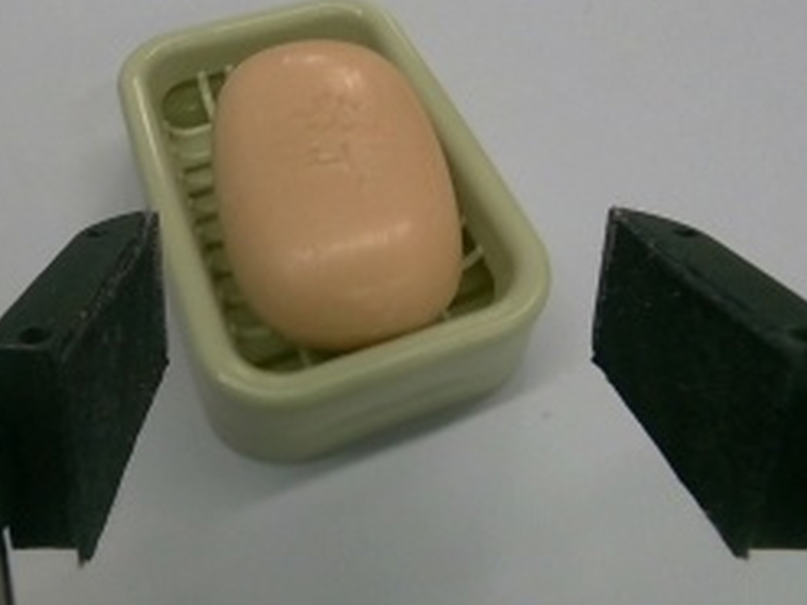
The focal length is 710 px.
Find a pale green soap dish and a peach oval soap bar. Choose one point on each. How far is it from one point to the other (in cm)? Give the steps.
Pale green soap dish: at (349, 391), depth ≈ 14.8 cm
Peach oval soap bar: at (336, 190), depth ≈ 16.0 cm
Difference across the image ≈ 4.3 cm
Depth difference = 16.0 - 14.8 = 1.2 cm
Straight-line distance = sqrt(difference across the image^2 + depth difference^2) = sqrt(4.3^2 + 1.2^2) = 4.5 cm
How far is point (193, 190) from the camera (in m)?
0.190
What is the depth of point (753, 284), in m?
0.077
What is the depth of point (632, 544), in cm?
15.6
